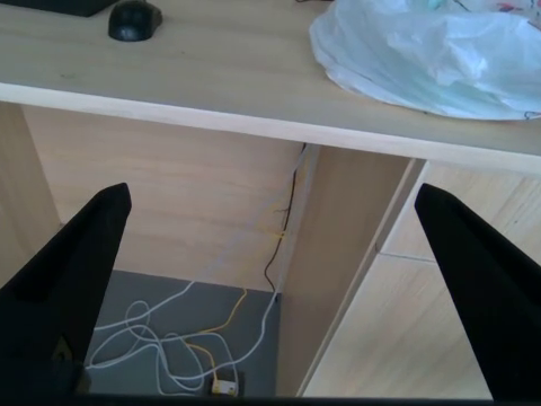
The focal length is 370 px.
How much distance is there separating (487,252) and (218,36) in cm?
42.3

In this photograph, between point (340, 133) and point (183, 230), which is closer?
point (340, 133)

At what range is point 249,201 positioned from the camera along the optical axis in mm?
986

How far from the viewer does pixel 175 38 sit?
42.7 cm

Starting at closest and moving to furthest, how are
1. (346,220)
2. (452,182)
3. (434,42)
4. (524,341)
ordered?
(524,341) < (434,42) < (452,182) < (346,220)

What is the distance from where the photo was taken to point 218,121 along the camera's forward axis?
0.30m

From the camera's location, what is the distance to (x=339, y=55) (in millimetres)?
371

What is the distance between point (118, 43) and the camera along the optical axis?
394mm

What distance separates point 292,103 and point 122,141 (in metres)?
0.67

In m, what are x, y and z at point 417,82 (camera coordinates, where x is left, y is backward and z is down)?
(-0.124, -0.325, -0.102)

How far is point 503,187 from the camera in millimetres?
347

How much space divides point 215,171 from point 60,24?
539mm

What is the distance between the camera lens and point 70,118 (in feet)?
2.81

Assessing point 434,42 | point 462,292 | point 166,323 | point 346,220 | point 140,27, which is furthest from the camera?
point 166,323

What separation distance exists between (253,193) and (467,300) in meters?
0.87

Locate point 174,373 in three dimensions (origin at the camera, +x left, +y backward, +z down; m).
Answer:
(0.276, -1.036, 0.487)

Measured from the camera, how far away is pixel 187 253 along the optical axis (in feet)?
3.77

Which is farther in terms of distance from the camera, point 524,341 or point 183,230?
point 183,230

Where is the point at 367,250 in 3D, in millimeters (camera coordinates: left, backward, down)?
(-112, -440, 56)

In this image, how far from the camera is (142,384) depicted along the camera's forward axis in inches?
39.84

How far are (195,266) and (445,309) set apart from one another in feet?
2.80

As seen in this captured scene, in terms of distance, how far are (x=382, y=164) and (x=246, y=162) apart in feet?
1.69

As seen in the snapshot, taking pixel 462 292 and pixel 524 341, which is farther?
pixel 462 292
